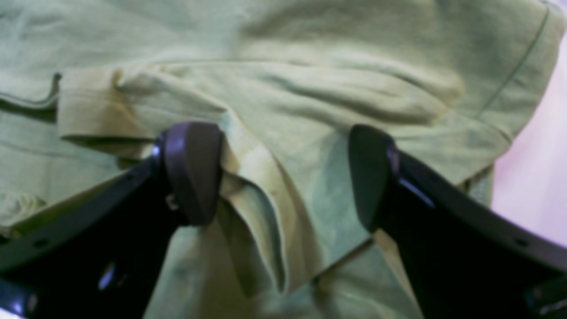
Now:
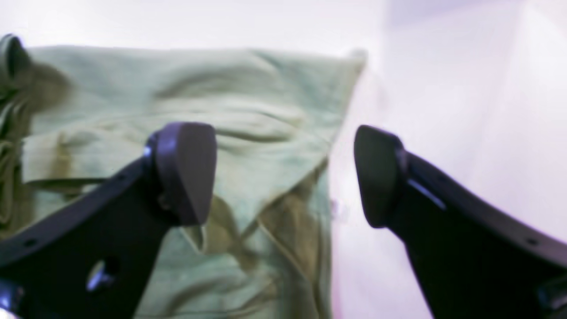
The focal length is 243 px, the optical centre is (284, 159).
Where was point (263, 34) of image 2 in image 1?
out of view
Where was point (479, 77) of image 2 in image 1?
out of view
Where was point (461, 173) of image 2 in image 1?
out of view
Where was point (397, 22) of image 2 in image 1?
out of view
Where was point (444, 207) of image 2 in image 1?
on the gripper
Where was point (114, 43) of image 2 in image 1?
out of view
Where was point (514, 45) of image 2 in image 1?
out of view
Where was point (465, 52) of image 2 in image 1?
out of view
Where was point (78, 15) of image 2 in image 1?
out of view
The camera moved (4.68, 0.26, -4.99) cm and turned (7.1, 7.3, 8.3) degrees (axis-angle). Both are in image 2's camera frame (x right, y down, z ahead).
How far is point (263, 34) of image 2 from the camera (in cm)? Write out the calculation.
Match in image 1: out of view, so can't triangulate
Estimated depth ≈ 18.9 cm
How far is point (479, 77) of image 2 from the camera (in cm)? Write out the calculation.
Match in image 1: out of view, so can't triangulate
Estimated depth ≈ 20.7 cm
